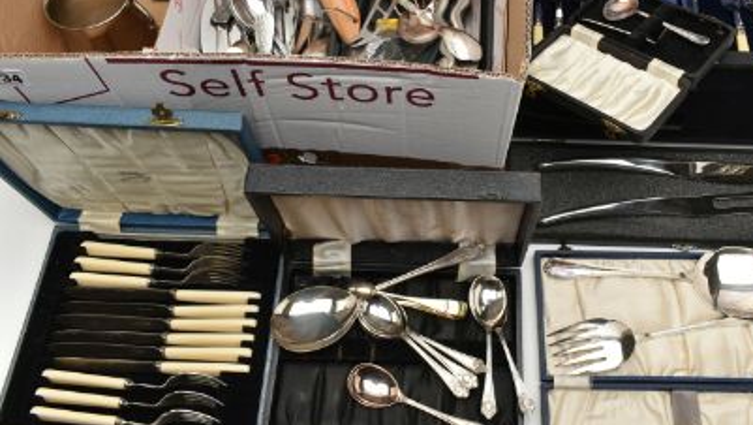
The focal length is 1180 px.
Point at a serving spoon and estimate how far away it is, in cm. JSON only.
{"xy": [714, 279], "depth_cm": 103.3}
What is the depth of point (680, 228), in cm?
108.1
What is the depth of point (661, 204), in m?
1.087
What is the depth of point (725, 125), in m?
1.126
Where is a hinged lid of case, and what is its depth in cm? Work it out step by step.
Location: (397, 207)
Edge pixels: (246, 192), (536, 215)
Span in pixels = sqrt((536 - 246)^2 + (215 - 192)^2) = 291 px
True span ≈ 23.4 cm
Distance = focal length * true span / span in pixels = 1180 * 23.4 / 291 = 94.9 cm
